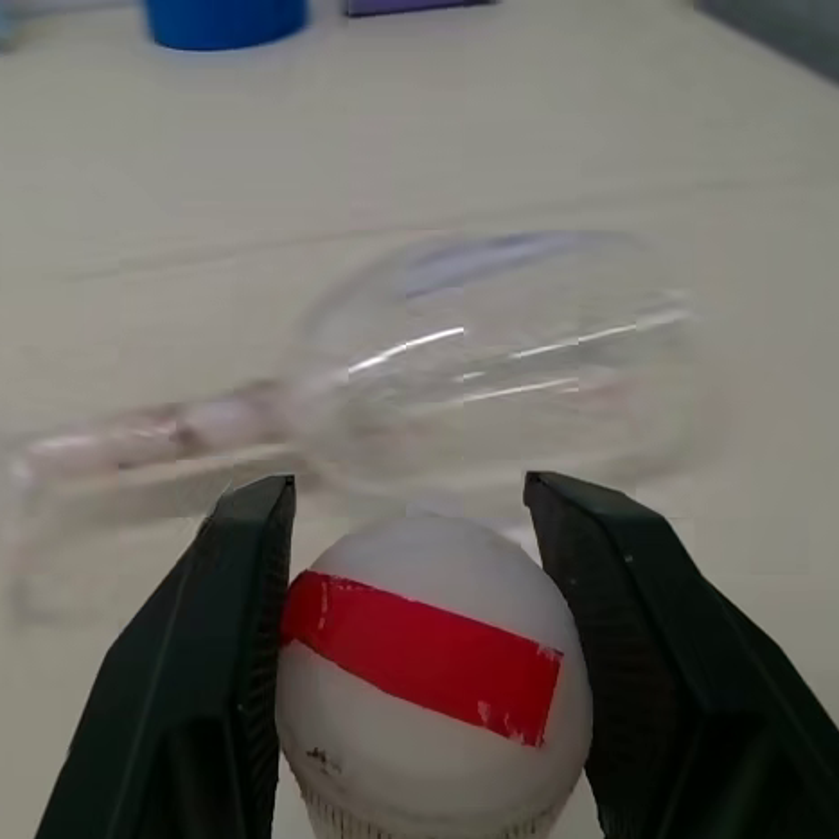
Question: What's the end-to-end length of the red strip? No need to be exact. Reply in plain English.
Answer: It's 0.03 m long.

